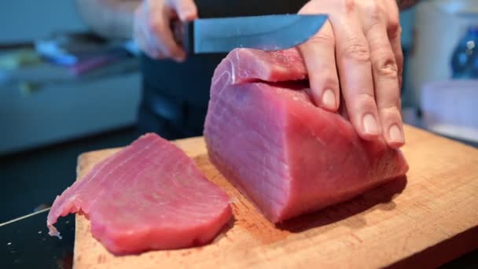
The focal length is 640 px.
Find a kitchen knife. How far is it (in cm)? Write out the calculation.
Pixel: (248, 33)
Opposite edges: (177, 38), (323, 23)
Size in the image = sqrt((323 - 177)^2 + (38 - 23)^2) = 147 px
Physical size: about 19.0 cm
Distance = focal length * physical size / size in the image = 640 * 19.0 / 147 = 82.7 cm
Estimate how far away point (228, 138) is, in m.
0.86
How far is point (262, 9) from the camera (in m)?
1.03
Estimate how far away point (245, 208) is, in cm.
81.0
